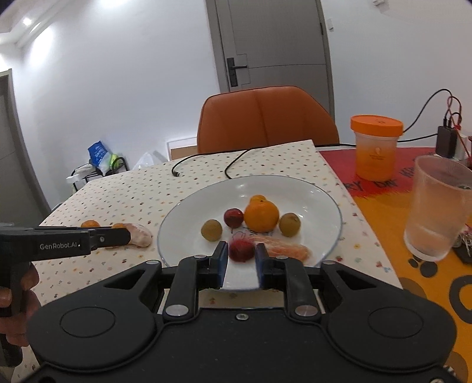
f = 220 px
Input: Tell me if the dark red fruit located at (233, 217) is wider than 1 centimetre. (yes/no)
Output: Yes.
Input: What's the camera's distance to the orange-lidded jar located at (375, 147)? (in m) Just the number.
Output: 0.318
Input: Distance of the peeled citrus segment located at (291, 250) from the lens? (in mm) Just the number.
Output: 207
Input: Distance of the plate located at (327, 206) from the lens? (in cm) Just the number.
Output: 24.6
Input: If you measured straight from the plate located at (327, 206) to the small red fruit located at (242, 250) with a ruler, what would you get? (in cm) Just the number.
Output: 15.3
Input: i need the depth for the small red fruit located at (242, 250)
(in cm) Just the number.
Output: 13.1
